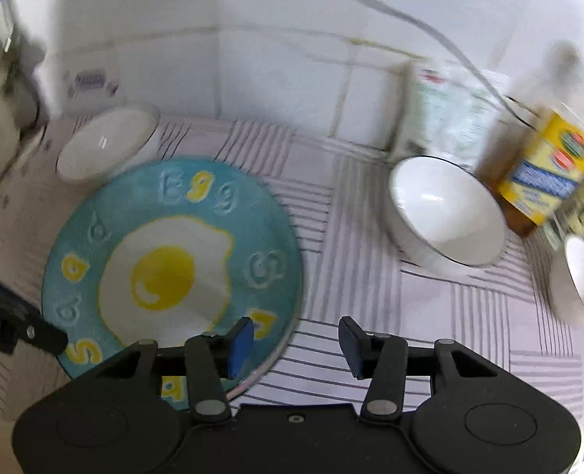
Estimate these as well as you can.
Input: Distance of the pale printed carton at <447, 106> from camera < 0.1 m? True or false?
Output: false
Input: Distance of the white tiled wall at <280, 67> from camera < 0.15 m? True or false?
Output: false
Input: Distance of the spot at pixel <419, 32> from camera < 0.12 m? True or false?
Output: false
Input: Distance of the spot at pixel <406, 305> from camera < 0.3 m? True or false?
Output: true
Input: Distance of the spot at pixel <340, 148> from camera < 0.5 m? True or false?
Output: true
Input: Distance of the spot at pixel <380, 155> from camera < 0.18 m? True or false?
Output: false
